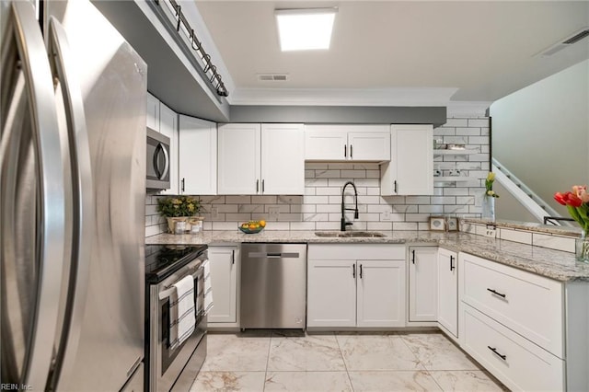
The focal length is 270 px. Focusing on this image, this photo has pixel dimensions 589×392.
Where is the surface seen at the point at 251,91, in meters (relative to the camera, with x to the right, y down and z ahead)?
(-0.46, -1.12, 2.90)

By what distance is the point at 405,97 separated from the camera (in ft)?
9.65

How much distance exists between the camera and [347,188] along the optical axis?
3262 mm

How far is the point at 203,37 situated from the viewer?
1.95 m

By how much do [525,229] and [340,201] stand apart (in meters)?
1.70

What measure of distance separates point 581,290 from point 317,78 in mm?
2399

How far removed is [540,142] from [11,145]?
620 cm

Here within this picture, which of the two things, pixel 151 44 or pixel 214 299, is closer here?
pixel 151 44

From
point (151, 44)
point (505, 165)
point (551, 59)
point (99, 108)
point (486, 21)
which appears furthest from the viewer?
point (505, 165)

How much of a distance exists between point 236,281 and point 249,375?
0.82 meters

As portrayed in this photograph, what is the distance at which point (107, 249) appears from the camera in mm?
760

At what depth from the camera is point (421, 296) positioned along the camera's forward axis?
8.72 ft

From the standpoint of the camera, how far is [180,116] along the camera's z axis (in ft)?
8.77

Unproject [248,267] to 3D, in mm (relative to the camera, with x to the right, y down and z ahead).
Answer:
(-446, 685, 2594)

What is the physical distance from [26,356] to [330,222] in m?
2.91

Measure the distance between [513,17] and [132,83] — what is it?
2.33 meters

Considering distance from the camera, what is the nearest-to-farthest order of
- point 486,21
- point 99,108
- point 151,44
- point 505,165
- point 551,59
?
point 99,108 → point 151,44 → point 486,21 → point 551,59 → point 505,165

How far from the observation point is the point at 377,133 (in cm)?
299

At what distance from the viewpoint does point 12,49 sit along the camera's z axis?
0.49 m

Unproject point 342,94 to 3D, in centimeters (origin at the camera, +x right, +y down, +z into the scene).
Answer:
(52, -110, 292)

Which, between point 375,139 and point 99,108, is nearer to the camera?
point 99,108

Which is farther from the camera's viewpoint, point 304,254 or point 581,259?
point 304,254

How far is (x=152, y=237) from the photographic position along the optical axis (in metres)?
2.61
